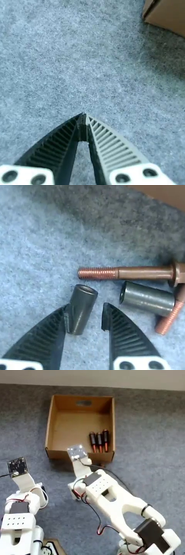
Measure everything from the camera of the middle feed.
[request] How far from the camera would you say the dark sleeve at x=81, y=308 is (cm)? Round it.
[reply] 12 cm
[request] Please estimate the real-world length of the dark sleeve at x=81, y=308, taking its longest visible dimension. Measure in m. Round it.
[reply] 0.03 m
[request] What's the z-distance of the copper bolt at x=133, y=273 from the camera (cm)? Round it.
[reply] 12 cm
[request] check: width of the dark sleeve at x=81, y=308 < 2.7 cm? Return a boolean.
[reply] true
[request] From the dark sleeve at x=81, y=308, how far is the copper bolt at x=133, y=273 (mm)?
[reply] 44 mm
